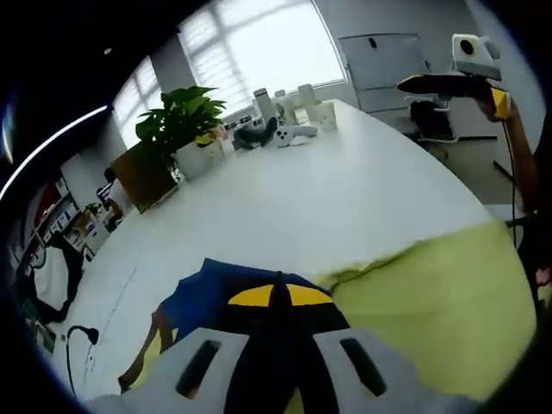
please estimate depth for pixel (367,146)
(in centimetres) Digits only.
34.0

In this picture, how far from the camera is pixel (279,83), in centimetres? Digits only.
176.2

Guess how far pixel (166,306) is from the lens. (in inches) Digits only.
6.3

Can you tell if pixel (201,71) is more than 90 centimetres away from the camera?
yep

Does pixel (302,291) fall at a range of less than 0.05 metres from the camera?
nope

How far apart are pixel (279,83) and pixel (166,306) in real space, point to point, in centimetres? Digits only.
221.6

